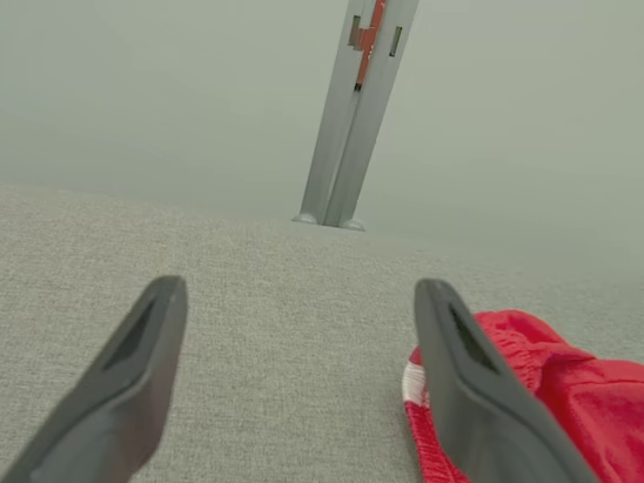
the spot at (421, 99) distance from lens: 75.0 centimetres
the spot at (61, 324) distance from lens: 28.3 centimetres
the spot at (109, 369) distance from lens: 8.0 centimetres
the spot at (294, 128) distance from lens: 74.1 centimetres
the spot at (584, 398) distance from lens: 26.2 centimetres
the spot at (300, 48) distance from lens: 69.5 centimetres
